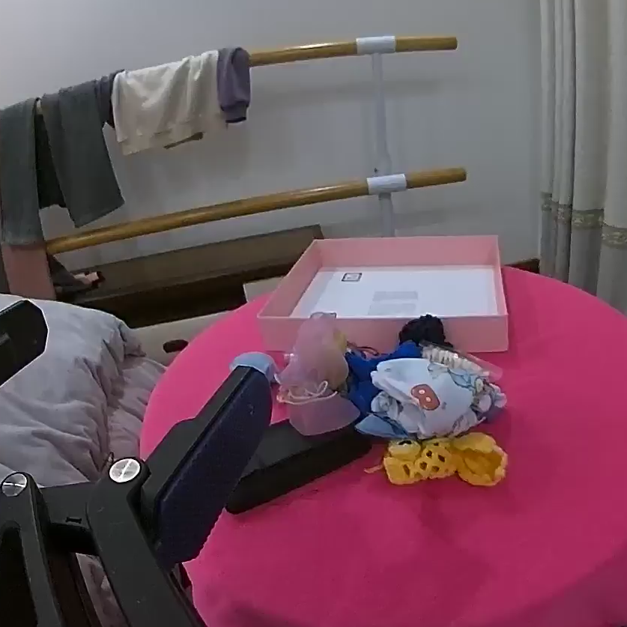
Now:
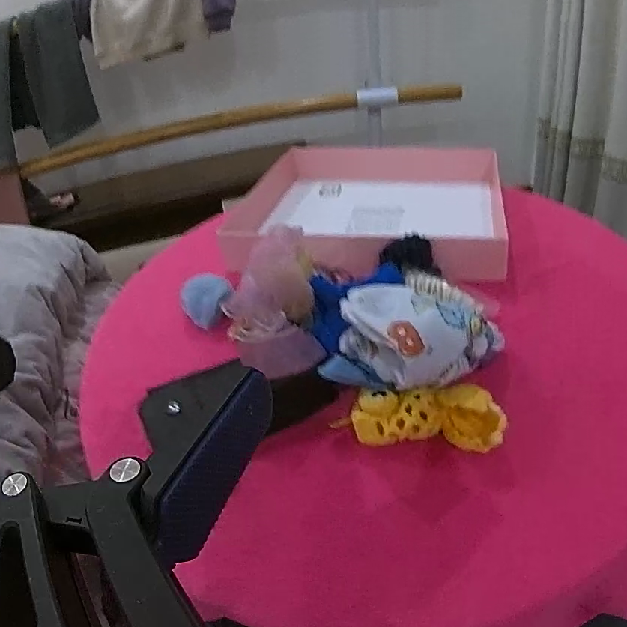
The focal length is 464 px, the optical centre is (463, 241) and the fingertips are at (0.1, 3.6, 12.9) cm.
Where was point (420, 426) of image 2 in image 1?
[439, 467]
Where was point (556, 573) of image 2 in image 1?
[555, 576]
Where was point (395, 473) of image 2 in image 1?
[419, 505]
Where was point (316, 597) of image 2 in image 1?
[351, 603]
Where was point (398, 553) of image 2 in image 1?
[424, 565]
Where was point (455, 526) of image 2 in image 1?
[469, 544]
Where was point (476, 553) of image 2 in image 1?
[487, 563]
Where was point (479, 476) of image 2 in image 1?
[488, 504]
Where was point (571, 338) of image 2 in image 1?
[565, 393]
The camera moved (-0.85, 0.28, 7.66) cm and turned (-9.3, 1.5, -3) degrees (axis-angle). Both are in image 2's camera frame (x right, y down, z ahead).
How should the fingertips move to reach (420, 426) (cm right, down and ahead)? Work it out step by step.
In image 1: (439, 467)
Lens distortion: too large to triangulate
Depth by eye ~ 26.2 cm
Right of the camera ~ -2.6 cm
Down from the camera ~ 11.1 cm
Offset = (right, down, depth) - fingertips = (-2.6, 11.1, 26.2) - (0.1, 3.6, 12.9) = (-2.7, 7.5, 13.3) cm
Is that point where the fingertips would close? no
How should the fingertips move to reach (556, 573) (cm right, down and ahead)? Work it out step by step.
In image 1: (555, 576)
Lens distortion: too large to triangulate
Depth by eye ~ 19.8 cm
Right of the camera ~ 5.0 cm
Down from the camera ~ 17.8 cm
Offset = (right, down, depth) - fingertips = (5.0, 17.8, 19.8) - (0.1, 3.6, 12.9) = (4.9, 14.2, 6.9) cm
Is that point where the fingertips would close? no
